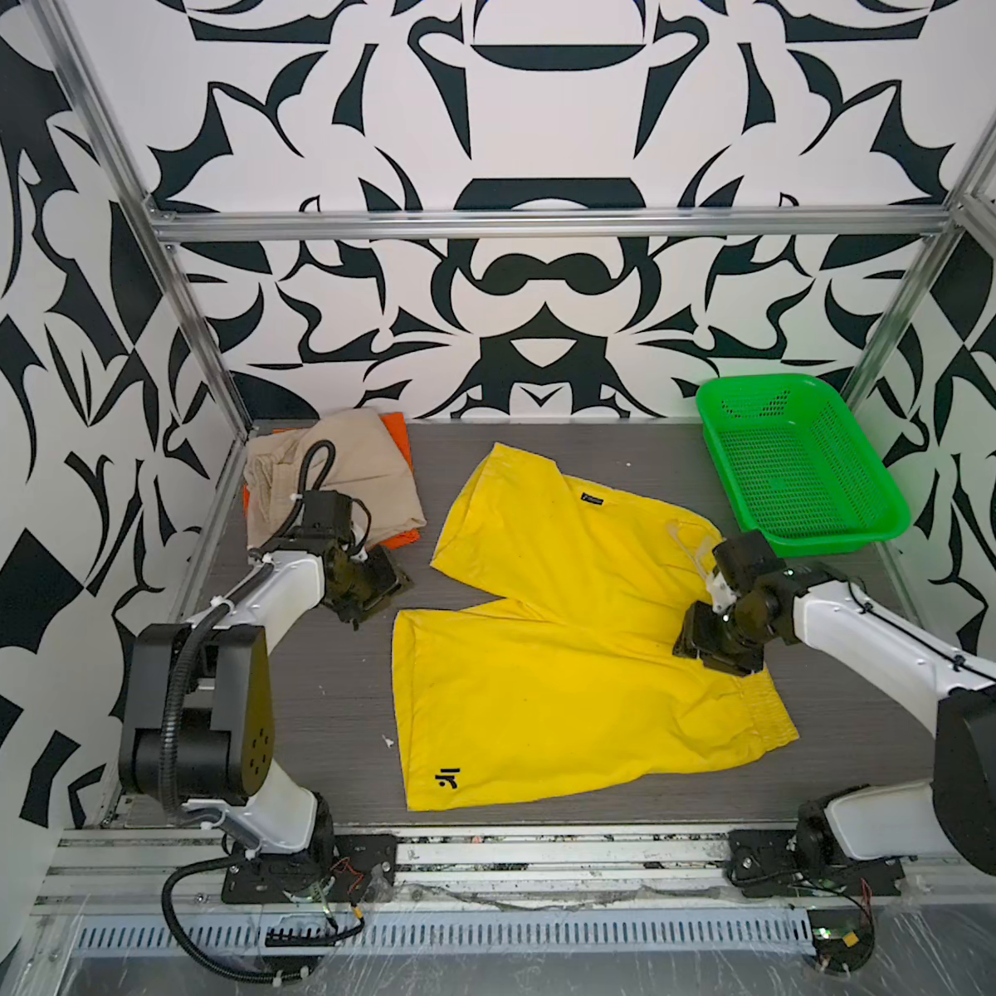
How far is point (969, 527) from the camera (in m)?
0.934
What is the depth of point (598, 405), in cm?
125.0
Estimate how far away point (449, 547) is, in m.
1.049
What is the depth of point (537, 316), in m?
1.109
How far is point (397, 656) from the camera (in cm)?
92.6
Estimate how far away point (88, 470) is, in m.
0.847
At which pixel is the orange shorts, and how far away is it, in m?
(283, 432), 1.156 m
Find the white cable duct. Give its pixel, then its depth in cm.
(705, 927), 71.8 cm
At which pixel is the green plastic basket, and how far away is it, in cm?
(801, 474), 116.1 cm
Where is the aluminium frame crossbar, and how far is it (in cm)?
(572, 225), 95.6 cm
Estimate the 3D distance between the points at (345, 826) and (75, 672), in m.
0.431
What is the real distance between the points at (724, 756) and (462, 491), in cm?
58.8
